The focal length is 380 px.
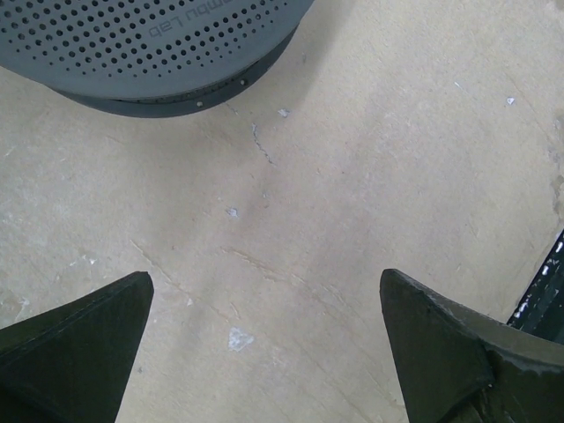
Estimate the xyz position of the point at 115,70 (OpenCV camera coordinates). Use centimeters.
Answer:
(-7.0, -6.0, 16.0)

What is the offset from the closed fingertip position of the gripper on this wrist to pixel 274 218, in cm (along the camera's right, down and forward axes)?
(0.1, -2.2, 10.0)

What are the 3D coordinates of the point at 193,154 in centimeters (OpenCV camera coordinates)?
(-5.4, -3.5, 23.5)

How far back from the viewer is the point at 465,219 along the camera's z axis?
0.893 ft

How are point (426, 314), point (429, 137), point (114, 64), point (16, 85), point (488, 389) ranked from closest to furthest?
point (488, 389) < point (426, 314) < point (114, 64) < point (16, 85) < point (429, 137)

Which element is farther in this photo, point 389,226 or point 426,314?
point 389,226

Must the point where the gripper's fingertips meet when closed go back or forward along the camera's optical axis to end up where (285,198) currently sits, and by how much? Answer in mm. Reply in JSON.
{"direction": "forward", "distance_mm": 100}

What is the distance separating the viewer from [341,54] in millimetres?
243

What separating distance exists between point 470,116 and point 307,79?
0.392ft

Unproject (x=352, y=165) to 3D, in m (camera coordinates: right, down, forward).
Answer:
(0.047, -0.031, 0.253)

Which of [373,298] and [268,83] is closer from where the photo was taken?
[268,83]

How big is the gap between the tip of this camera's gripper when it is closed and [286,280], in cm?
10.8

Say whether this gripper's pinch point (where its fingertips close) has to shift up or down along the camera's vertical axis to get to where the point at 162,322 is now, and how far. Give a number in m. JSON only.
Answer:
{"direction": "down", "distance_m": 0.045}

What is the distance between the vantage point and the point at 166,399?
249mm

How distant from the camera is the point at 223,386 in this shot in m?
0.255

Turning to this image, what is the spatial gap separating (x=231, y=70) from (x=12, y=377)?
0.452 ft

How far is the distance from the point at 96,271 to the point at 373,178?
0.187 meters

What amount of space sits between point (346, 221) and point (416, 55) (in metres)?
0.120

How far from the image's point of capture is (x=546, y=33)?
0.266 m

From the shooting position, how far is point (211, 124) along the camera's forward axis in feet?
0.769

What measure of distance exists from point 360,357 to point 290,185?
0.134 m

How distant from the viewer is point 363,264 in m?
0.262

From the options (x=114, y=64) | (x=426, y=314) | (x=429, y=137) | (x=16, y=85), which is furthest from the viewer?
(x=429, y=137)

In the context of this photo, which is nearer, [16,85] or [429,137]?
[16,85]

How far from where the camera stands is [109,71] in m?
0.159

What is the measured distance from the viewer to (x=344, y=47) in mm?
243

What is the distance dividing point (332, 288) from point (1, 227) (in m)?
0.207
